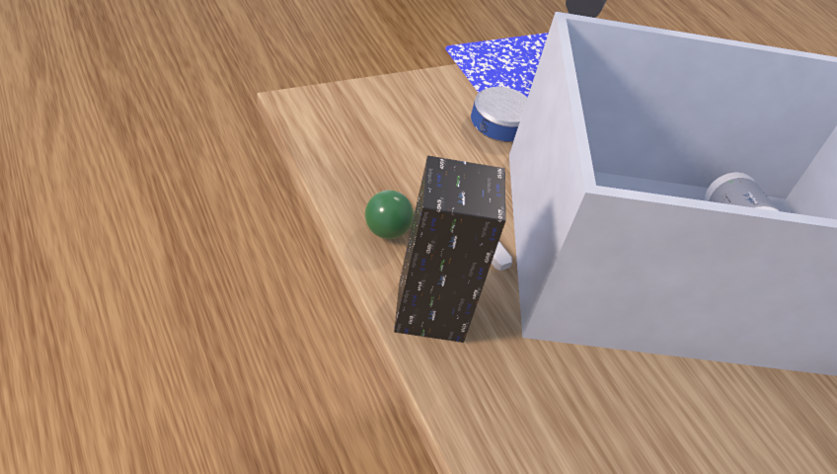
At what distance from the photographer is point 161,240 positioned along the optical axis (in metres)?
1.69

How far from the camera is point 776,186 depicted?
108.1 centimetres

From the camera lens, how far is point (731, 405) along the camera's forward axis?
848 millimetres

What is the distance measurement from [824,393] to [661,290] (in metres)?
0.25

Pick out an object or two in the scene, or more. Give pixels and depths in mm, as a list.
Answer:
- ball (389,214): 890 mm

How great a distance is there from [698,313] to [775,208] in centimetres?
20.8

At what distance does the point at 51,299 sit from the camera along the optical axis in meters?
1.55

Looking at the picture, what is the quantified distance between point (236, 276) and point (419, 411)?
96.2 cm

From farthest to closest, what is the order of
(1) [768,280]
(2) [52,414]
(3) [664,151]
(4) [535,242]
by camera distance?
(2) [52,414], (3) [664,151], (4) [535,242], (1) [768,280]

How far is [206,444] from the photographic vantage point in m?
1.40

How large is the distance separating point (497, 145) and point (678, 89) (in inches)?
9.55

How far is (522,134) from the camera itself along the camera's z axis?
3.285 feet

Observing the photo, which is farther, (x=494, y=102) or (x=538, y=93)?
(x=494, y=102)

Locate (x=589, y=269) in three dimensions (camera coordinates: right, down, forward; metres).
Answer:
(0.167, 0.031, 0.779)

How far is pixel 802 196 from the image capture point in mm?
1057

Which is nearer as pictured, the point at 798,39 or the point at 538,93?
the point at 538,93

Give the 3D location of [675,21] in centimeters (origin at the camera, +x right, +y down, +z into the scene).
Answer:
(86.8, -72.8, 269.3)

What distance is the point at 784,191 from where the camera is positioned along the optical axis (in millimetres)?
1087
